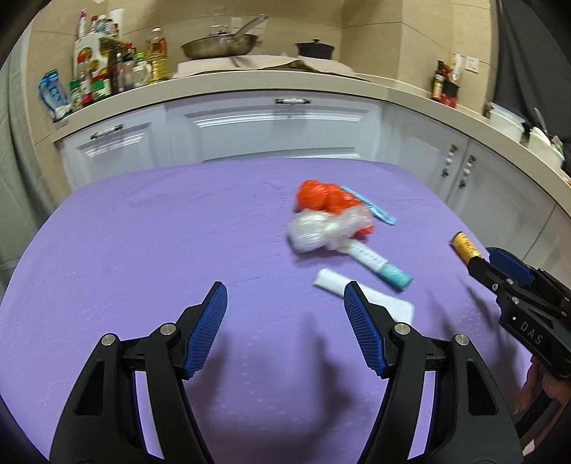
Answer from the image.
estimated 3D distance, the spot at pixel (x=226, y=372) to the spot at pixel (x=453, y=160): 30.2 in
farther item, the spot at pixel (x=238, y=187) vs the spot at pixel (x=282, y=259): the spot at pixel (x=238, y=187)
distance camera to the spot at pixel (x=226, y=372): 5.1 in
